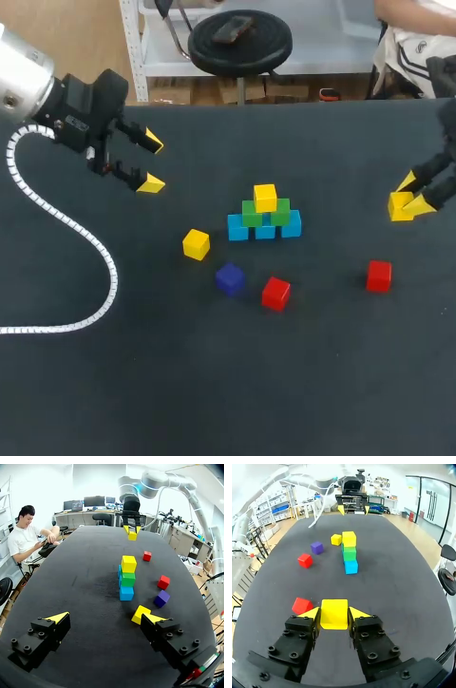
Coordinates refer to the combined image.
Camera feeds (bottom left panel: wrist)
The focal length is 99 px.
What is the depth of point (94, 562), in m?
0.364
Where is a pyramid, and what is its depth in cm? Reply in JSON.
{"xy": [127, 578], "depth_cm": 22.4}
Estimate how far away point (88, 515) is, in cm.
241.8
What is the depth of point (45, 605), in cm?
22.5
